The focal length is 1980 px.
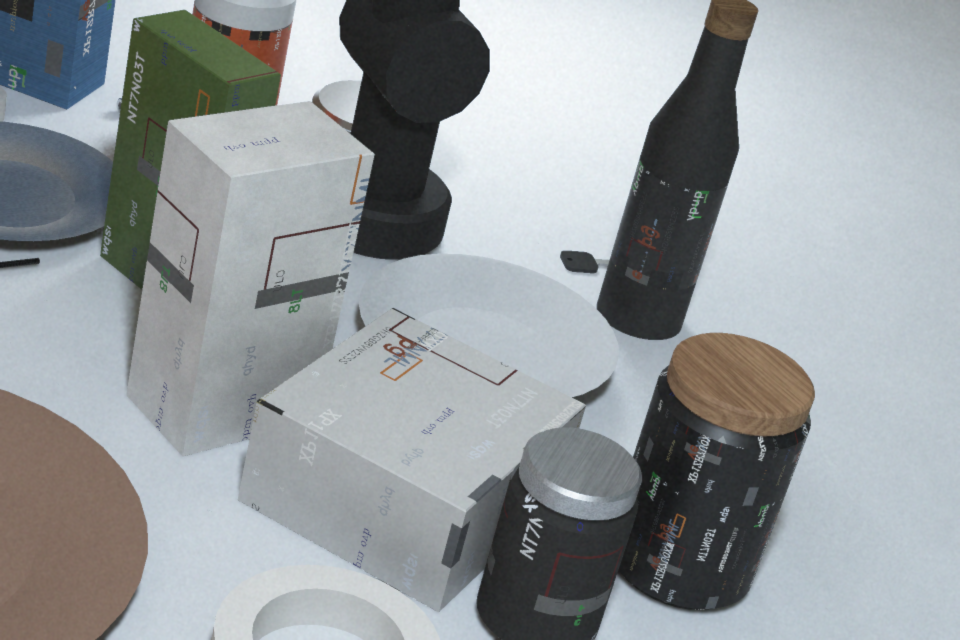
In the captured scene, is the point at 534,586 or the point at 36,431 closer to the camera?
the point at 534,586

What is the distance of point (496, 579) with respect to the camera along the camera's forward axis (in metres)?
1.01

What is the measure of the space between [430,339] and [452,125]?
16.96 inches

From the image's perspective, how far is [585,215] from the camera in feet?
4.76

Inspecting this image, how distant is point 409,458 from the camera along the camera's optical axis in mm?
1027

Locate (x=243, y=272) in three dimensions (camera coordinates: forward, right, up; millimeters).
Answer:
(1050, -125, 25)

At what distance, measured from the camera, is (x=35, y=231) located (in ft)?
4.08

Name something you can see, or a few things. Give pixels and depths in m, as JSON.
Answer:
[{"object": "box", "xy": [243, 265], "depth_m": 1.047}, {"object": "bottle", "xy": [679, 185], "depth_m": 1.258}]

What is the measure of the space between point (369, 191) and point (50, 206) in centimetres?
20.9

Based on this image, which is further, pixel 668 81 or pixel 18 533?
pixel 668 81

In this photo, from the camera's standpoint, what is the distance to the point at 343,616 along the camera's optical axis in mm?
1002

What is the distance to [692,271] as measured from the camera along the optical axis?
1.30m

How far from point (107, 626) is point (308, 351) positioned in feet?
0.75

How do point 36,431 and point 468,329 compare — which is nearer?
point 36,431

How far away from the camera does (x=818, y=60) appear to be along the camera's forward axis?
181.0 centimetres

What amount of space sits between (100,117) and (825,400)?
548 mm

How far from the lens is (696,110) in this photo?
1.24 meters

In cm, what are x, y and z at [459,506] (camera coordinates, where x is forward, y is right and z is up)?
(100.1, -1.0, -9.4)
